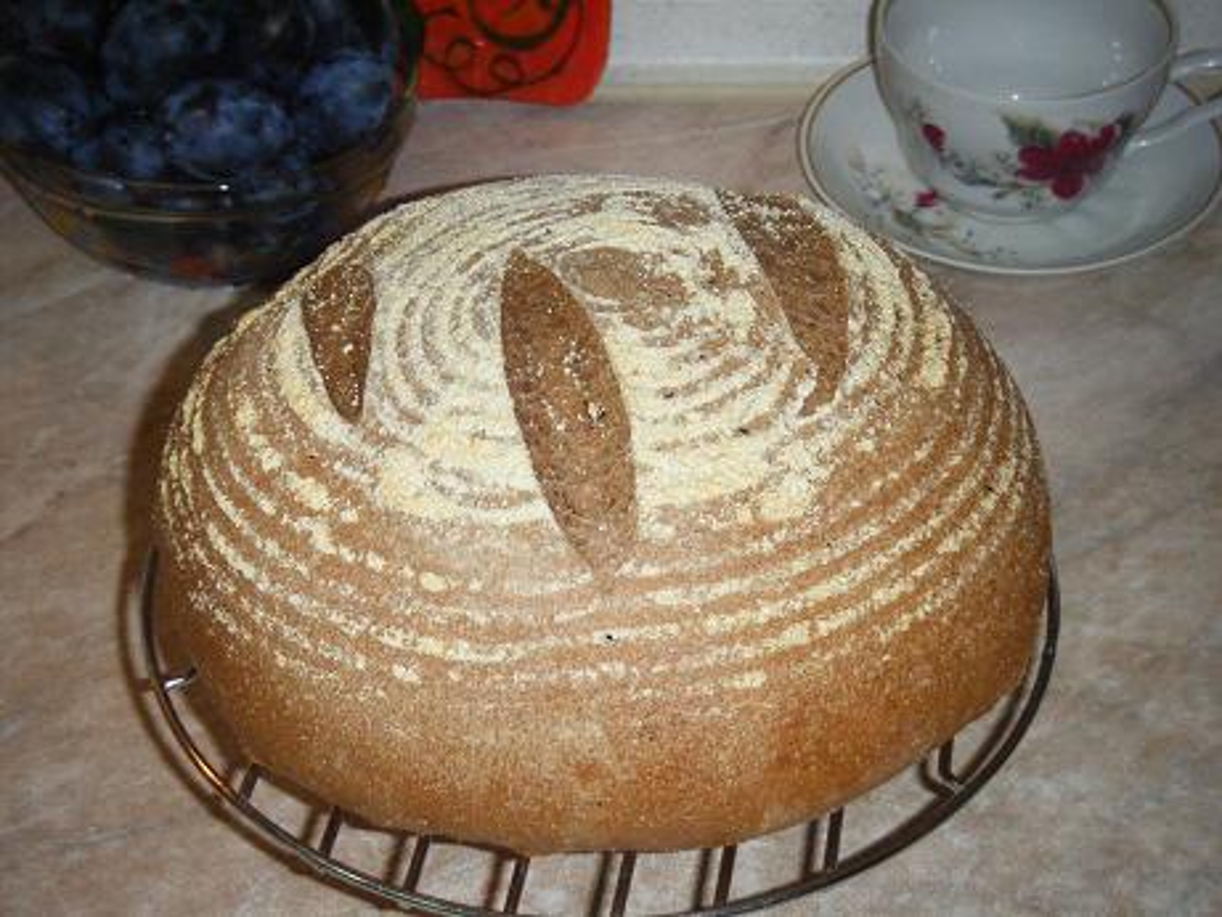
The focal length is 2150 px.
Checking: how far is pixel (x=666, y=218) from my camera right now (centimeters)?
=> Approximately 61.3 cm.
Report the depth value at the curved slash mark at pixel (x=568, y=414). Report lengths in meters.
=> Approximately 0.567 m.
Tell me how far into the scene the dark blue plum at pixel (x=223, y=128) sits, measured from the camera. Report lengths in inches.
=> Approximately 27.5 in.
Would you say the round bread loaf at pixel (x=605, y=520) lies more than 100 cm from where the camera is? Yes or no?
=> No.
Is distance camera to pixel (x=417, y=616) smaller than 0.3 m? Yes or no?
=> No.
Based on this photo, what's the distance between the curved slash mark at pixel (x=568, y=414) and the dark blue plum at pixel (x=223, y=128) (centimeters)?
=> Approximately 19.9 cm.
